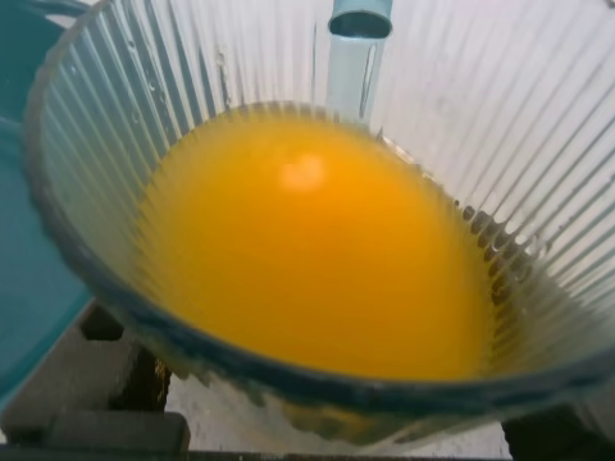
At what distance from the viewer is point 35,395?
65mm

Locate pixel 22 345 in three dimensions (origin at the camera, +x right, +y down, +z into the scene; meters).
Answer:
(-0.140, 0.056, 0.196)

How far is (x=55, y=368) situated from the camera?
70mm

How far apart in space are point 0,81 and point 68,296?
0.443 feet

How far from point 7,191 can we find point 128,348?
216 mm

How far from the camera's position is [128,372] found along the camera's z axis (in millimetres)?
72

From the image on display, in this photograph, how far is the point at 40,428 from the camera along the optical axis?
61 millimetres

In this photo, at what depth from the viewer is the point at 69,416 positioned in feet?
0.20

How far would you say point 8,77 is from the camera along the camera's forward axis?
23.2cm

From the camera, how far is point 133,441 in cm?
6.0

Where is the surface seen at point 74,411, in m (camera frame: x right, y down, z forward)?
(-0.036, 0.028, 0.062)

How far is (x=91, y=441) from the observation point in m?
0.06

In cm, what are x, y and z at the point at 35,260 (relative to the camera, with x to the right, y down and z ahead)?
(-14.8, 1.6, 21.8)

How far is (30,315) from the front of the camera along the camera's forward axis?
20.3cm

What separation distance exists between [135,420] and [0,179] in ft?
0.78
